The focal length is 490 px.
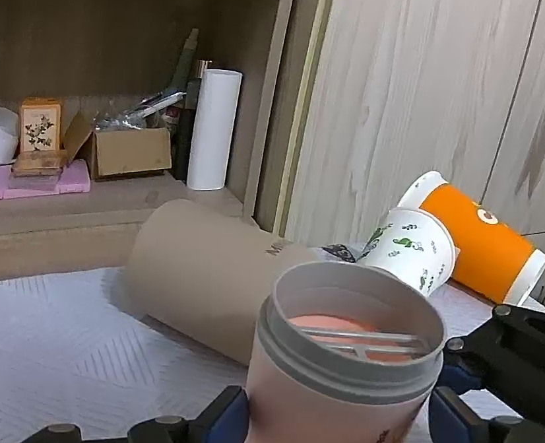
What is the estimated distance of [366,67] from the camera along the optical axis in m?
0.61

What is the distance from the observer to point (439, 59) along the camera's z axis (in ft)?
2.12

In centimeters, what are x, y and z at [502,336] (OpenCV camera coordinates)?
(9.2, 4.5, 18.0)

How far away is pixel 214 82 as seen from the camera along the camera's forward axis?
671mm

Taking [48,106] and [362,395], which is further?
[48,106]

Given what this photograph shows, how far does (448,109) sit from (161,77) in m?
0.48

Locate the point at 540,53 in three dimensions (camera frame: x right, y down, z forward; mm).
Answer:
(443, -303, 719)

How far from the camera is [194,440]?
0.10 m

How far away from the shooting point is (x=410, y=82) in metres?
0.65

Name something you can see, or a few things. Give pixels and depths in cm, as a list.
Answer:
- wooden shelf (77, 71): 76.8 cm
- orange cup (486, 243): 39.1 cm
- pink cup (328, 436): 13.2 cm
- white floral paper cup (410, 257): 33.3 cm
- beige tube (210, 284): 26.0 cm

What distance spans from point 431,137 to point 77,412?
2.070 ft

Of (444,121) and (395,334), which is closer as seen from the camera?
(395,334)

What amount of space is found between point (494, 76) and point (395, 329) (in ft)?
2.22

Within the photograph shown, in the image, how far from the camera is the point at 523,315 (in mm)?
182

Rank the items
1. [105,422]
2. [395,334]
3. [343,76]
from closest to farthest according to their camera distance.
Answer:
1. [395,334]
2. [105,422]
3. [343,76]

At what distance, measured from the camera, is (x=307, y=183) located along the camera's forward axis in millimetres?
658

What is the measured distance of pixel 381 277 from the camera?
0.16 metres

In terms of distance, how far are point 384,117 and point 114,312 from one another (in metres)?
0.48
